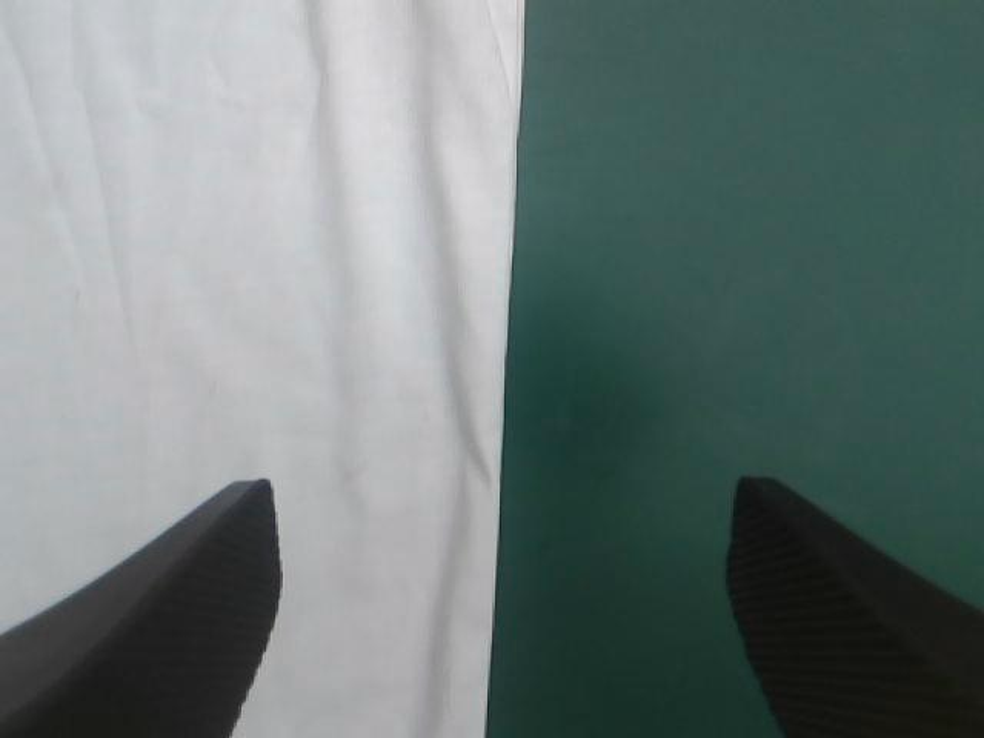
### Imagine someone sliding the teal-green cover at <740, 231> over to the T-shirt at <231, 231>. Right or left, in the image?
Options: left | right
left

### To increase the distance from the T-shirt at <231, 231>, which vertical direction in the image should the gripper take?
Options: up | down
down

